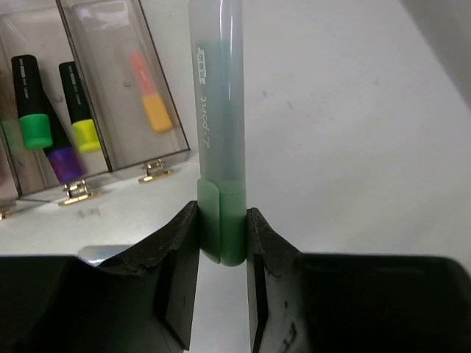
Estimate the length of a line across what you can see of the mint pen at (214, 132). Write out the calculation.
Actual size: about 1.9 cm
Edge pixels: (198, 133), (243, 132)
Size in pixels = sqrt((243 - 198)^2 + (133 - 132)^2) = 45 px
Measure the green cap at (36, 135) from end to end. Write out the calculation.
Actual size: about 3.6 cm
Edge pixels: (33, 114), (38, 148)
Size in pixels = sqrt((38 - 33)^2 + (148 - 114)^2) = 34 px
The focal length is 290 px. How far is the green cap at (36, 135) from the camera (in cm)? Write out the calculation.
Depth = focal length * actual size / size in pixels = 290 * 3.6 / 34 = 30.7 cm
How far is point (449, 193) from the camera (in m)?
0.429
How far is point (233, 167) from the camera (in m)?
0.122
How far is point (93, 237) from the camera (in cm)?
31.8
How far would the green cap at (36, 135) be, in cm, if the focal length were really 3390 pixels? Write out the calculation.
Depth = focal length * actual size / size in pixels = 3390 * 3.6 / 34 = 358.9 cm
